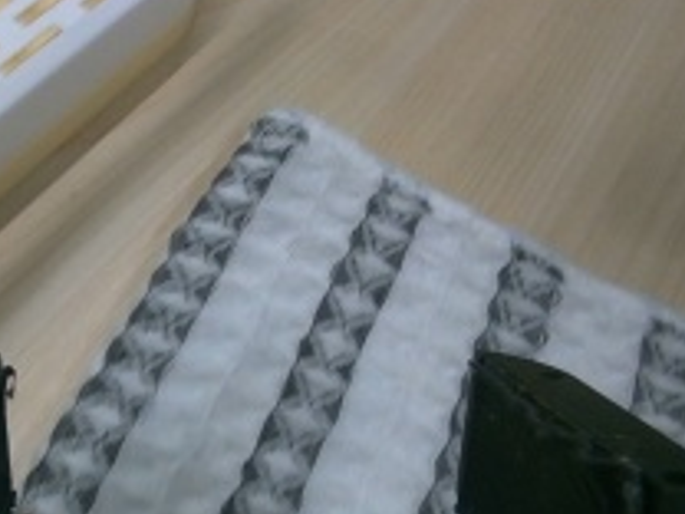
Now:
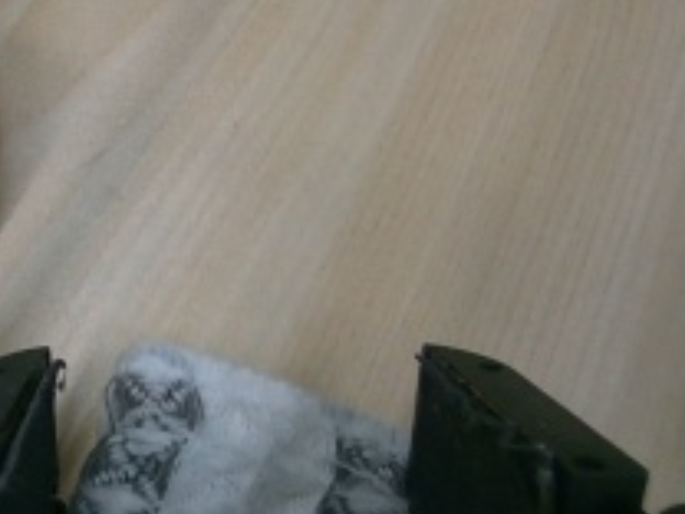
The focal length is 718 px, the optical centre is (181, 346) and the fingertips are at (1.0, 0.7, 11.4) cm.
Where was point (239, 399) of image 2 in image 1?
[333, 144]
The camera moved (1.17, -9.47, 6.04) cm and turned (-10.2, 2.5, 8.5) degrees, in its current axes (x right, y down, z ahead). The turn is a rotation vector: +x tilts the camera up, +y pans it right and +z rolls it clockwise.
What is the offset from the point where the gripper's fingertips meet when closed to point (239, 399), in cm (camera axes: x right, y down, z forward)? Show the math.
Match in image 1: (333, 144)
Lens distortion: small
Corrected for the turn = (333, 144) rotated by (10.2, -2.5, -8.5) degrees = (267, -20)
Shift in y = -20 - 399 = -419 px
Pixels from centre = -20 - 346 = -366 px
Depth = (focal length × move down - pixels from centre × move ahead) / shift = (718 × (-9.47) - (-366) × 6.04) / (-419) = (-6799.46 - (-2210.64)) / (-419) = -4588.82 / (-419) = 11.0 cm
Right of the camera = (x - centre x) × depth / focal length = (239 - 181) × 11.0 / 718 = 0.9 cm
Down from the camera = (y - centre y) × depth / focal length = (399 - 346) × 11.0 / 718 = 0.8 cm
Offset = (right, down, depth) - fingertips = (0.9, 0.8, 11.0) - (1.0, 0.7, 11.4) = (-0.1, 0.1, -0.4) cm
Between the fingers? yes
